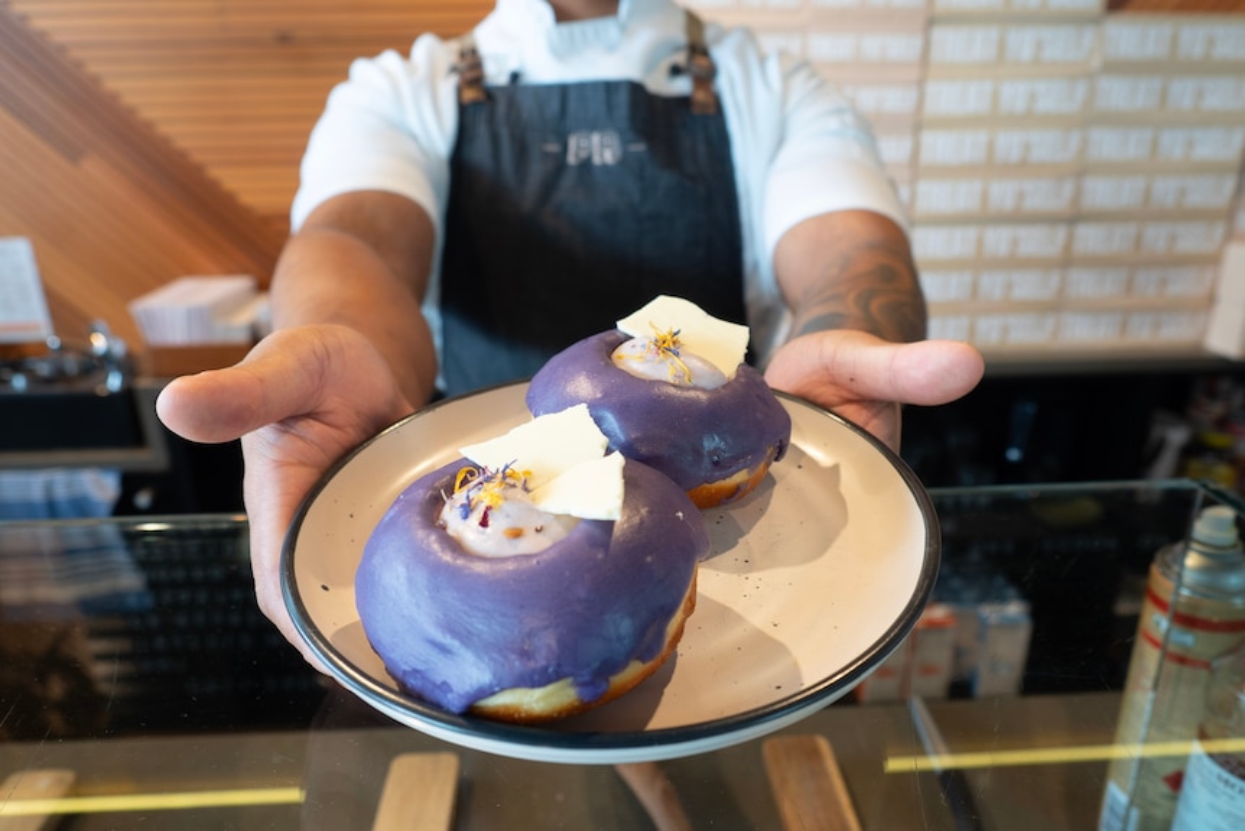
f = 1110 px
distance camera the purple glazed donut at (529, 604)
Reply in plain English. Close to 0.309m.
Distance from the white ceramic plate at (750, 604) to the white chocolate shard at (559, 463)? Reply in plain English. It comes to 0.077m.
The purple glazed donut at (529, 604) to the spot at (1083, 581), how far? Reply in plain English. Roughly 0.247m.
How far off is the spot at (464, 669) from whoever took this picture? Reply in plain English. Estimated at 0.309m.
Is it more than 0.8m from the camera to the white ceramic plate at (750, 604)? No.
